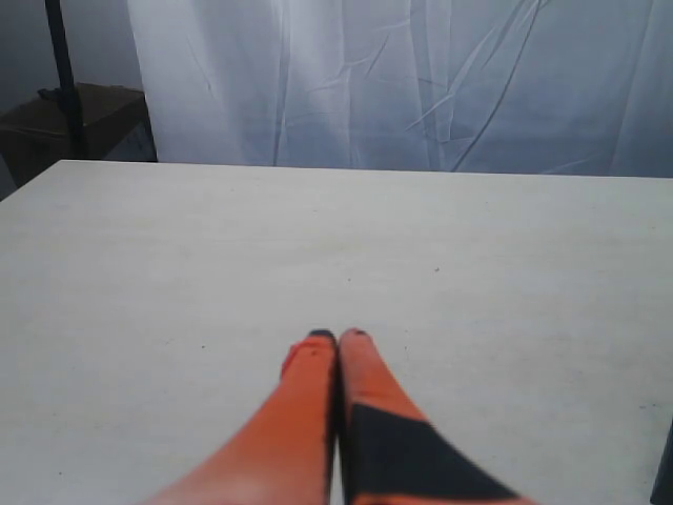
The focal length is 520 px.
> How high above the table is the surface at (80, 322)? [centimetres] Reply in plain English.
It's 0.0 cm up.
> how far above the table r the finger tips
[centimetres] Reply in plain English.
The tips are 18.9 cm up.
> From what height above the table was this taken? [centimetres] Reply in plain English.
It's 27.6 cm up.
